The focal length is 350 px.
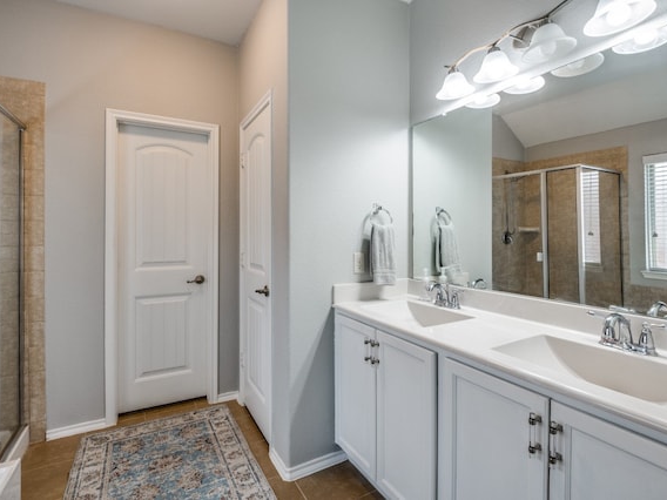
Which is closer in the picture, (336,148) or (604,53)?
(604,53)

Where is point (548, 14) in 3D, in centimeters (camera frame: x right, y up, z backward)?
(88, 96, -143)

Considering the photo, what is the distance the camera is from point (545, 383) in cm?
89

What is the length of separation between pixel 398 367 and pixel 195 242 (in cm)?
182

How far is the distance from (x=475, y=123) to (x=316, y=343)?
4.63 feet

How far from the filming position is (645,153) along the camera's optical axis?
121 centimetres

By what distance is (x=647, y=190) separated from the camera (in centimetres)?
119

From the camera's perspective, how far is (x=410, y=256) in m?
2.16

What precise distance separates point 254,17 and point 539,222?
214cm

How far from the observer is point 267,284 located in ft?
6.68

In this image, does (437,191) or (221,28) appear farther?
(221,28)

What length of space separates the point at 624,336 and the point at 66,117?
3.00 metres

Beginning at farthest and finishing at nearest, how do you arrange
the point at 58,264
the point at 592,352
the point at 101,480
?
the point at 58,264, the point at 101,480, the point at 592,352

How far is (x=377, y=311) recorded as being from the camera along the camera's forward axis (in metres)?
1.73

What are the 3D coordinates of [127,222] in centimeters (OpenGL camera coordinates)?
(-141, 19, -238)

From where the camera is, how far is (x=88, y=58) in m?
2.21

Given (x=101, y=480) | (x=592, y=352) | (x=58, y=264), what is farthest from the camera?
(x=58, y=264)

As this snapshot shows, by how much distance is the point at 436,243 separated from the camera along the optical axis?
2.04 metres

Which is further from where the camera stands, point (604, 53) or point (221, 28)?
point (221, 28)

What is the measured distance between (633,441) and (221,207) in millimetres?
2506

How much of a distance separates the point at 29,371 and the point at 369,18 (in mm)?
2869

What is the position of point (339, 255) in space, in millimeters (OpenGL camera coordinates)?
(35, -29, -1905)

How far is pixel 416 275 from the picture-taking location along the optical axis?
212 cm
